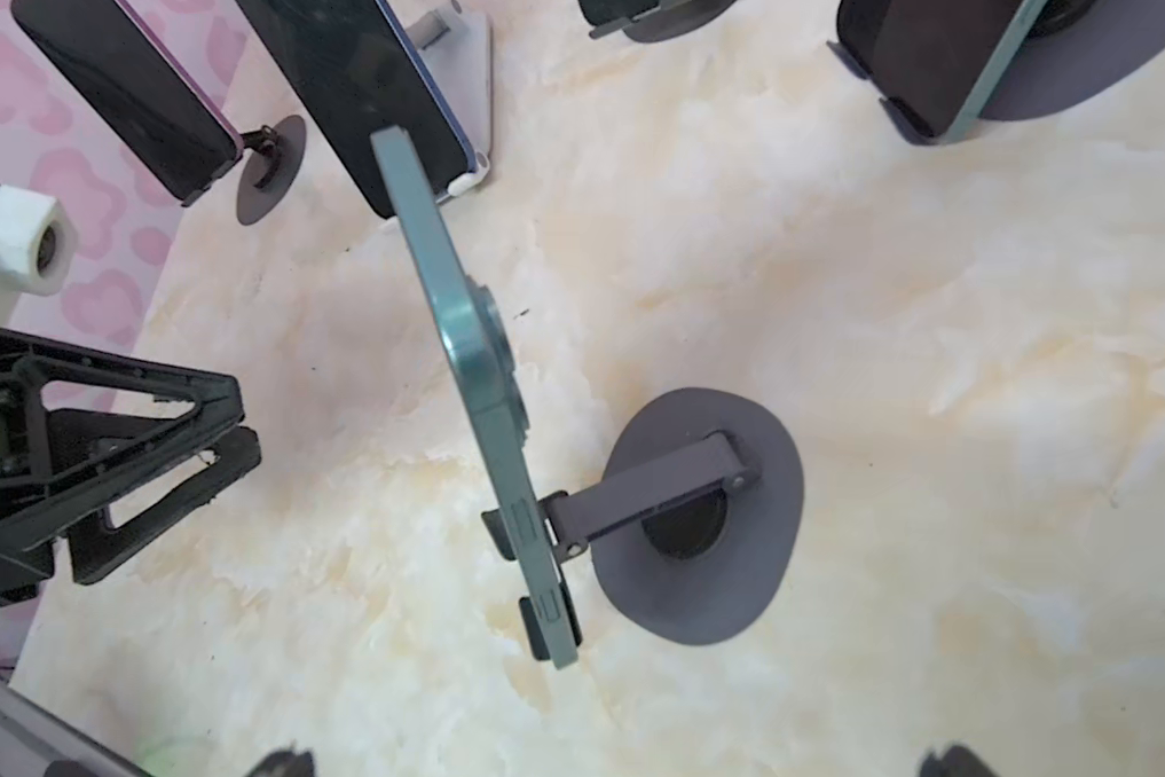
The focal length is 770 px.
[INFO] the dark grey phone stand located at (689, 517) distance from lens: 26.7 cm
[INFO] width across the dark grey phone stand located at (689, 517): 8.6 cm
